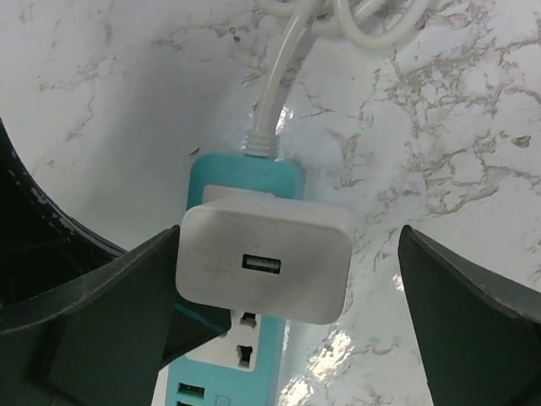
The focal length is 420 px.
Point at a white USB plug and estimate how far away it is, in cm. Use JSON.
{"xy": [261, 254], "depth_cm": 13.1}
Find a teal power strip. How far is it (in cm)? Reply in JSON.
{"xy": [213, 401], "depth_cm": 19.6}
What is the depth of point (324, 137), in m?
0.212
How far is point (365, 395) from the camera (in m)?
0.217
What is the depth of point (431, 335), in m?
0.115
